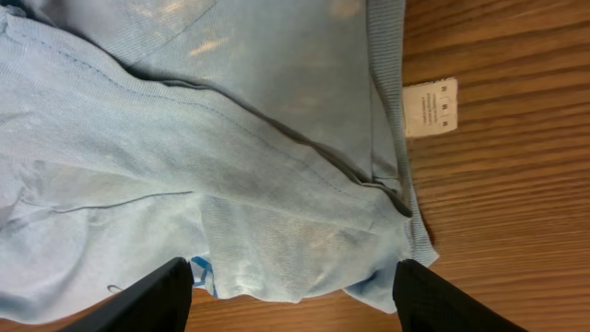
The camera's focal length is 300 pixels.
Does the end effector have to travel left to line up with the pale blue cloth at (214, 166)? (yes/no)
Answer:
yes
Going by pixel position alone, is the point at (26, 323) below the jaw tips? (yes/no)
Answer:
yes
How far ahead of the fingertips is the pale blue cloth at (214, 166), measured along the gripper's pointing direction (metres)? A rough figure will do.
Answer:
0.08 metres
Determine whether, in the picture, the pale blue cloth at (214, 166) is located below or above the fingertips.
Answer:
above
